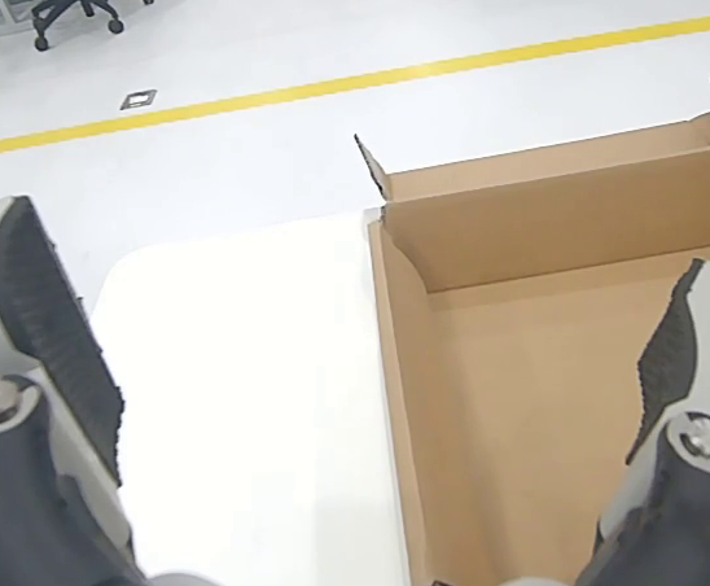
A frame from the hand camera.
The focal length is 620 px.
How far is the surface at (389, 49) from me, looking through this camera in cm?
It's about 219 cm away.

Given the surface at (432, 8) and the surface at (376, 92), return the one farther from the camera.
The surface at (432, 8) is farther.

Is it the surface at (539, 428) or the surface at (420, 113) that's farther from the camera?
It would be the surface at (420, 113).

